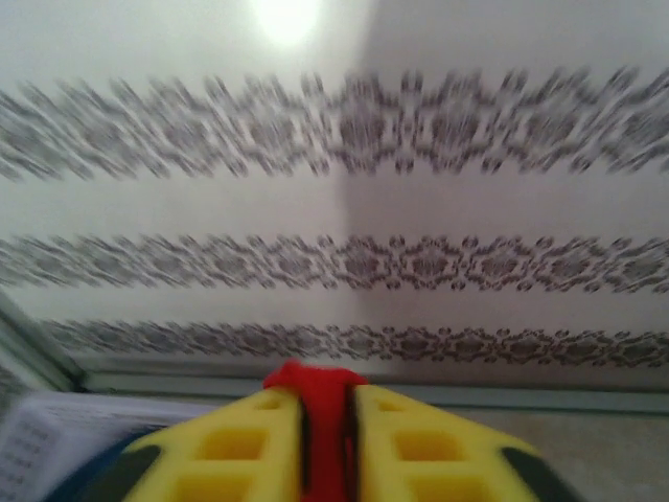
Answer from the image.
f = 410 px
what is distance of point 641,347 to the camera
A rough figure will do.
432mm
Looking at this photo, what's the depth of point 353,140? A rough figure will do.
275mm
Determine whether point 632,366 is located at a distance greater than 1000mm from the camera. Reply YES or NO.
NO
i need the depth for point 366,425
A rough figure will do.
72mm
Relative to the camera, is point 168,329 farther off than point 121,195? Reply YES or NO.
YES
